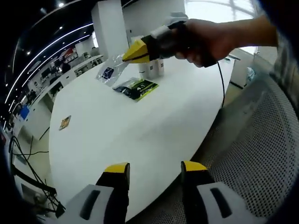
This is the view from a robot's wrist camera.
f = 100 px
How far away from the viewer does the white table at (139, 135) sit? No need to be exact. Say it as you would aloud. Twenty-one centimetres.
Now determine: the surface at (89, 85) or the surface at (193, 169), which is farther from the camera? The surface at (89, 85).
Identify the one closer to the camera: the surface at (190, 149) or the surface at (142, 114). The surface at (190, 149).
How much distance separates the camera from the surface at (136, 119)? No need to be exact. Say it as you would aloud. Twenty-five centimetres.
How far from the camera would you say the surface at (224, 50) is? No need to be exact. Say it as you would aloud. Twelve centimetres.
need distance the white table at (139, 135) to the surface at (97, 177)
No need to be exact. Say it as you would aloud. Thirteen centimetres.
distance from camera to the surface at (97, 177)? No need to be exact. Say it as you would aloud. Fifteen centimetres.
